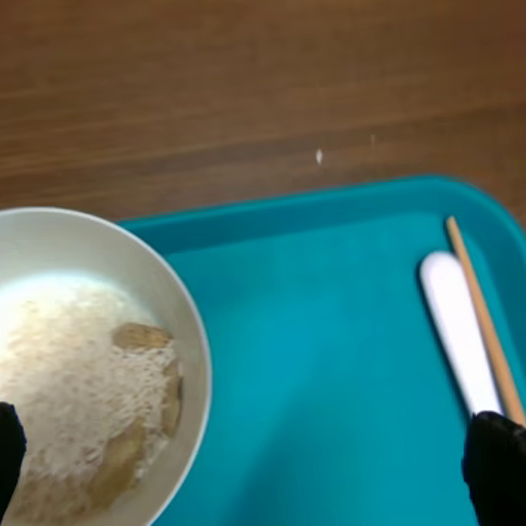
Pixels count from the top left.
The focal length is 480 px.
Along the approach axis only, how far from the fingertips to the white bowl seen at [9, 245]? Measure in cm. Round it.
9cm in the pointing direction.
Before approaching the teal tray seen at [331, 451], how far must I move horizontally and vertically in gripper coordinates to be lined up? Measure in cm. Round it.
Move 4cm right and 9cm down.
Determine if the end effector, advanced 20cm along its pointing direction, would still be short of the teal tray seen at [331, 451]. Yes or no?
no
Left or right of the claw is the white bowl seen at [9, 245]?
Looks like left.
